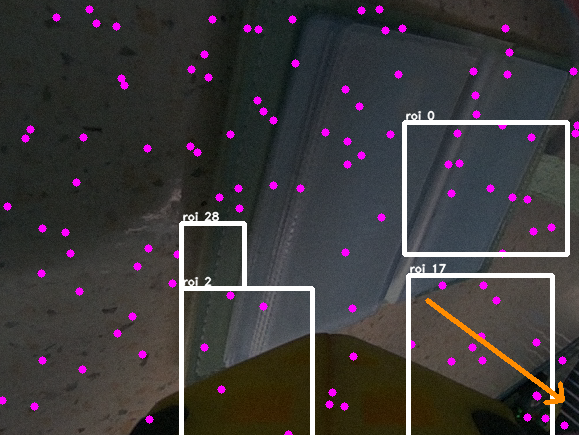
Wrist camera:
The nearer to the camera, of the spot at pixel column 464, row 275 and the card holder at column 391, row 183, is the card holder at column 391, row 183.
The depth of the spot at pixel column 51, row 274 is 9.3 centimetres.
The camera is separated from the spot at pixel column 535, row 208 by 23.7 centimetres.
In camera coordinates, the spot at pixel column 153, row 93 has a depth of 8.6 centimetres.
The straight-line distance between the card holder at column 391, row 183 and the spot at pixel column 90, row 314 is 8.4 centimetres.
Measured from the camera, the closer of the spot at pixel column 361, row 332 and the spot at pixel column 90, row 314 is the spot at pixel column 90, row 314.
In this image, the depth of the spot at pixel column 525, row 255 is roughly 26.6 centimetres.
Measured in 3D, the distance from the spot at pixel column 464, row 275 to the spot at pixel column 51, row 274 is 16.7 centimetres.
